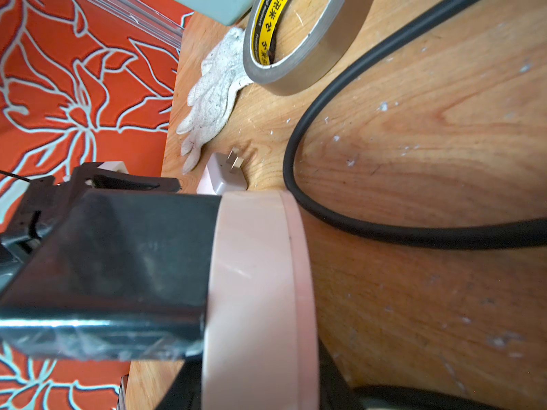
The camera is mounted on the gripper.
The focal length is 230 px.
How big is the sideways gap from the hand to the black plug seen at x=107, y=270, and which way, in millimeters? Roughly 50 millimeters left for the black plug seen at x=107, y=270.
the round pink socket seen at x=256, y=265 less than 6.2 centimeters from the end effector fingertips yes
